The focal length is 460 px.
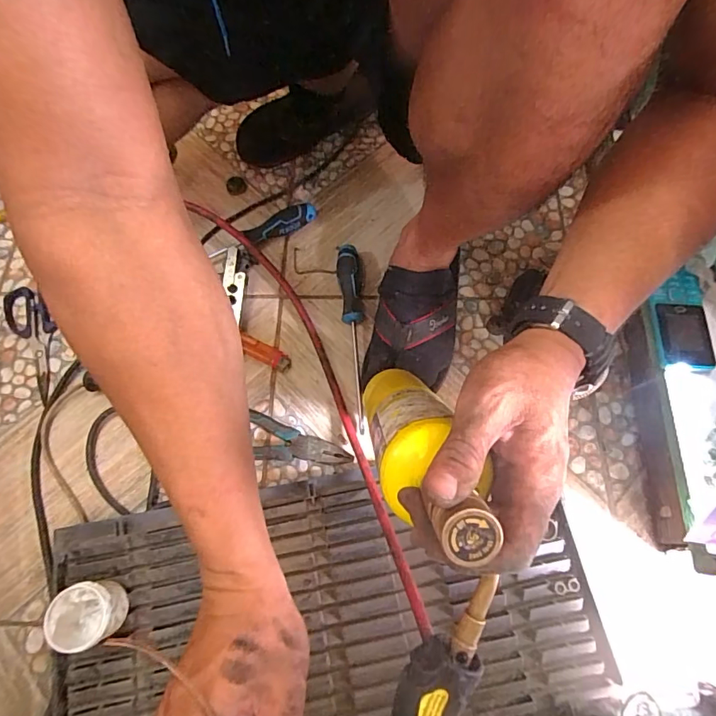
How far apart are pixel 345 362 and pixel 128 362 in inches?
13.75

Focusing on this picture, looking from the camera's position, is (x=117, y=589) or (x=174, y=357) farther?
(x=117, y=589)

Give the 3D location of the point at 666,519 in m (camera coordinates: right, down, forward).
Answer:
(0.328, 0.171, 0.487)

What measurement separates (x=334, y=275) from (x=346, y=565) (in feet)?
1.201

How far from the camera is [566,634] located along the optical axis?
0.462 m

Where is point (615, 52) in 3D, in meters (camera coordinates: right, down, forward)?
(0.110, -0.130, 0.193)

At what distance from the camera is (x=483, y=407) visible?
0.237m

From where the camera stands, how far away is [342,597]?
474 millimetres

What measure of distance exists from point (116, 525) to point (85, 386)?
0.178 m

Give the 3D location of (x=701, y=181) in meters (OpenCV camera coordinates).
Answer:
(0.217, -0.112, 0.286)

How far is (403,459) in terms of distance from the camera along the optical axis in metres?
0.284

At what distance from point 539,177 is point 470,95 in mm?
65

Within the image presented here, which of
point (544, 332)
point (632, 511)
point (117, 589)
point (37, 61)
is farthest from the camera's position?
point (632, 511)

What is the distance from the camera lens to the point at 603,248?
0.288 m

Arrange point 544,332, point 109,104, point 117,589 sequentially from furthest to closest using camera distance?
point 117,589 > point 544,332 > point 109,104

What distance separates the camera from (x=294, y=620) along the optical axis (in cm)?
27.2

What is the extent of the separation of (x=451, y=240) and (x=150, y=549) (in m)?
0.448

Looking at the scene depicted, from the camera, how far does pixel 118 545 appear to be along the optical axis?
486mm

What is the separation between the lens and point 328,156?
71.6 centimetres

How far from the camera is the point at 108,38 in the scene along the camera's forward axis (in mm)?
217

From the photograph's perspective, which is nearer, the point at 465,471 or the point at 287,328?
the point at 465,471

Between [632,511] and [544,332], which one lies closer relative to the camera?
[544,332]

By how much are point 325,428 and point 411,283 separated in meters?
0.204
